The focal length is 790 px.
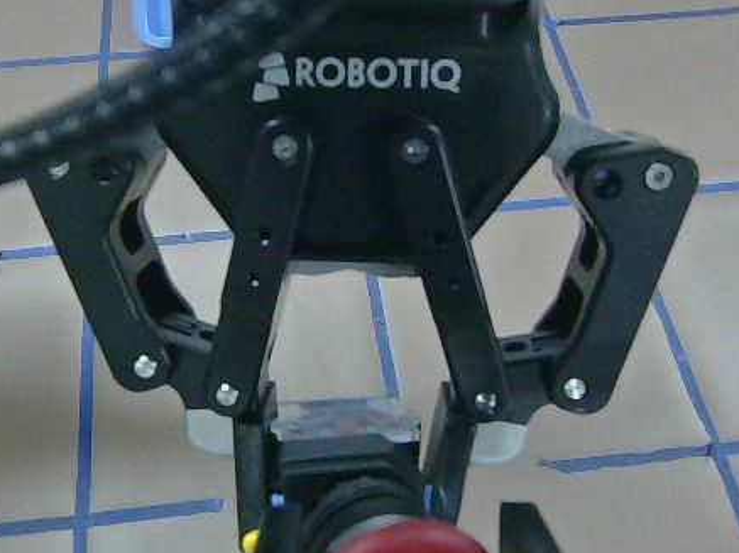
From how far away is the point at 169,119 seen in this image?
0.16 m

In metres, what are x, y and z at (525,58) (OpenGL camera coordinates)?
(0.030, 0.042, -0.151)

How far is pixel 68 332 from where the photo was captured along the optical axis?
0.64 metres

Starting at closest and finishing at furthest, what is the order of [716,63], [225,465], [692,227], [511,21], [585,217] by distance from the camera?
1. [511,21]
2. [585,217]
3. [225,465]
4. [692,227]
5. [716,63]

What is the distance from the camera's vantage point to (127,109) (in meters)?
0.11

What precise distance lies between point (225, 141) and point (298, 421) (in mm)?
69

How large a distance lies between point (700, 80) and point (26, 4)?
0.73 m

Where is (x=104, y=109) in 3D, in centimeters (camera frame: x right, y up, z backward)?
(-3.8, 2.4, -11.0)

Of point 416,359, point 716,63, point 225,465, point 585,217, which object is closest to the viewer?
point 585,217

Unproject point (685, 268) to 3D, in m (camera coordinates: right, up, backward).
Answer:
(0.276, 0.007, -0.696)

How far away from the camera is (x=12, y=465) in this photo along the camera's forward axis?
0.58 m

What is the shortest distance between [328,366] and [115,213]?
0.48 metres

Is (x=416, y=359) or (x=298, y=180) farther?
(x=416, y=359)

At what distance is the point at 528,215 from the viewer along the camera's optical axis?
0.72 metres

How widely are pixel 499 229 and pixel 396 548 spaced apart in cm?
58.7

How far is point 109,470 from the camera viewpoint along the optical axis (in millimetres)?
581

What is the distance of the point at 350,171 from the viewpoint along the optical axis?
16.1cm

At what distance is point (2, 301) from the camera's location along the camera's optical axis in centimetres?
65.3

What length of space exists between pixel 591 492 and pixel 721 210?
307 mm

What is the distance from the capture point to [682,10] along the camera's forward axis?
34.55 inches

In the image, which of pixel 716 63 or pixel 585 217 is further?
pixel 716 63

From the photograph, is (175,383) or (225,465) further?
(225,465)

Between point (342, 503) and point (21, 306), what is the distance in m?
0.56
